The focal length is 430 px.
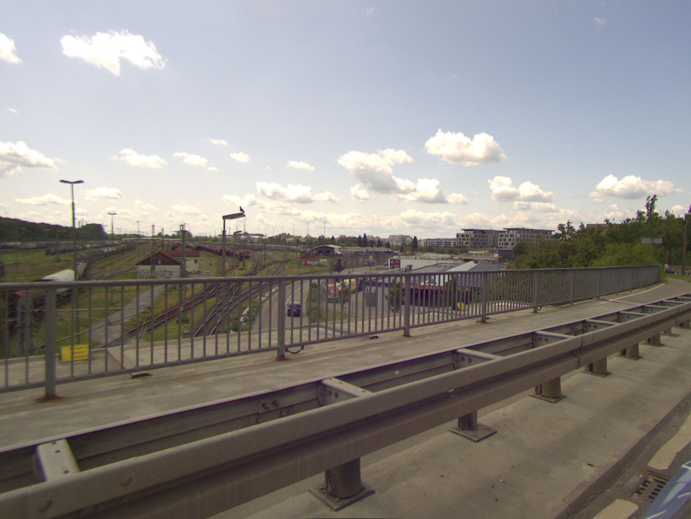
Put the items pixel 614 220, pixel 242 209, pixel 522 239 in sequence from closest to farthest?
pixel 242 209
pixel 522 239
pixel 614 220

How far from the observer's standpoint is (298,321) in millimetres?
53043

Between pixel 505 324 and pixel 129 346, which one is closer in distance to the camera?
pixel 505 324

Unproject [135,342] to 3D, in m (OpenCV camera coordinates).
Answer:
(-19.75, 7.52, 40.73)

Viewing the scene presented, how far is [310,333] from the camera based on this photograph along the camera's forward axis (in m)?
45.7

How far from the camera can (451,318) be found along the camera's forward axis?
761 centimetres

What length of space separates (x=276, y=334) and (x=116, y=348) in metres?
14.6

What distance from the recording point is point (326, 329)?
4338cm

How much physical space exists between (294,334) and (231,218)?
31.0 metres

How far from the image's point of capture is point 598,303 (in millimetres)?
11907

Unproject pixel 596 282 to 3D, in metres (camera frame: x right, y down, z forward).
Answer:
(7.56, 0.67, 12.82)

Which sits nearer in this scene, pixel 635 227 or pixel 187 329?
pixel 187 329

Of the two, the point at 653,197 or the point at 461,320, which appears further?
the point at 653,197

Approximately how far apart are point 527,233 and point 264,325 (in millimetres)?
31093

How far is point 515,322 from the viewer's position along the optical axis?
8424 millimetres

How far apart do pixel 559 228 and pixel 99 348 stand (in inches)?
2189

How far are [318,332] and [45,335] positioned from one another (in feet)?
81.3

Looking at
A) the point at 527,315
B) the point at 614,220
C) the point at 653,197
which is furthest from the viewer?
the point at 614,220

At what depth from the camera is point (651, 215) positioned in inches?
2270

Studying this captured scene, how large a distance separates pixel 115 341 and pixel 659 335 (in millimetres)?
44124

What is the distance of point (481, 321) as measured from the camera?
8.39 m

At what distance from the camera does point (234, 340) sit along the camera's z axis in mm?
37096

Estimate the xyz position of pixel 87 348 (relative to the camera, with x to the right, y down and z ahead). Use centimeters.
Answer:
(-2291, 759, 3853)
